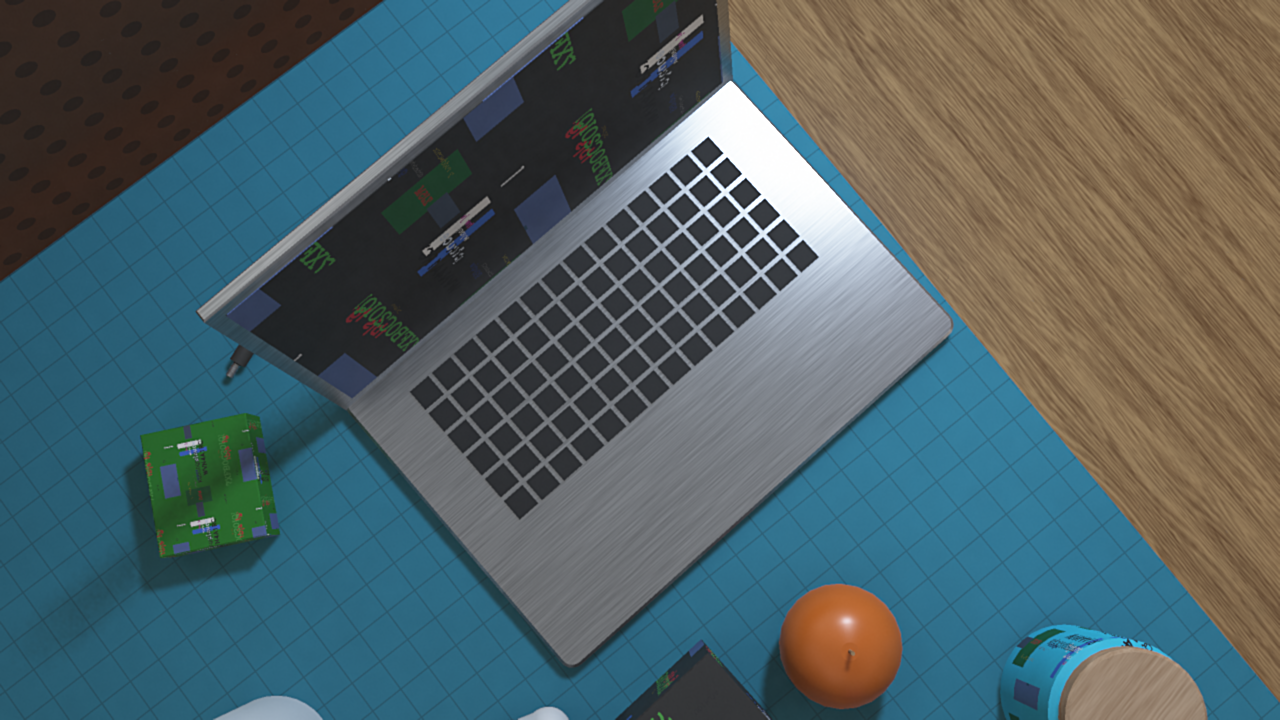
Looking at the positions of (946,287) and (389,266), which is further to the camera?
(946,287)

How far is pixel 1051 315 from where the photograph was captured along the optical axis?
160.1cm

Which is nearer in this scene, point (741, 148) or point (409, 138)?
point (409, 138)

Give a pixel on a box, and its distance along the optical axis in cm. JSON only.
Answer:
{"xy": [209, 485], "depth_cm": 77.6}

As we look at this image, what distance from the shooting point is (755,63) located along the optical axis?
5.394ft

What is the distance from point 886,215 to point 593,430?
0.923 meters

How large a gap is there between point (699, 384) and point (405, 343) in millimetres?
193

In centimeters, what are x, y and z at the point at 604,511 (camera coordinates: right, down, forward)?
(-2.3, 9.8, 79.3)

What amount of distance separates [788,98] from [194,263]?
3.266 feet

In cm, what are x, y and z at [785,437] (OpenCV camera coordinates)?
(9.5, 5.1, 80.0)

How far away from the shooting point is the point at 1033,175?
1.625 meters

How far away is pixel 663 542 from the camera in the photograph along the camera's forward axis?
2.595 feet

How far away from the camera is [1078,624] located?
79.7 centimetres

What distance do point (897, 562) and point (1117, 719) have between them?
0.563ft

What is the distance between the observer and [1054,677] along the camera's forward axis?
0.699 meters

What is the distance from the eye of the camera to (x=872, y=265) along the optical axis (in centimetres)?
81.5

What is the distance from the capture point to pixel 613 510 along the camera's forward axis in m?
0.793
